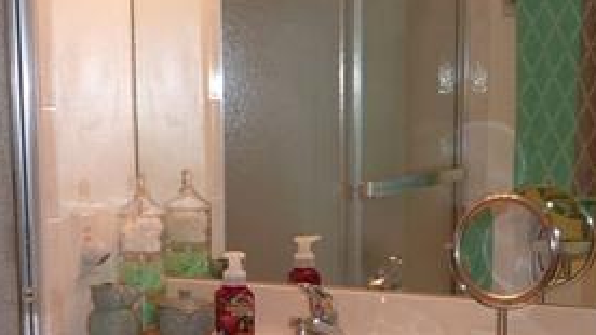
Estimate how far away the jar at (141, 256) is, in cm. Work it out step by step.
Edge pixels: (144, 185), (143, 331)
Physical size ~ 27.6 cm
Size in the image = sqrt((144 - 143)**2 + (331 - 185)**2) = 146 px
Focal length ~ 1290 px
Depth = focal length * physical size / size in the image = 1290 * 27.6 / 146 = 243.9 cm
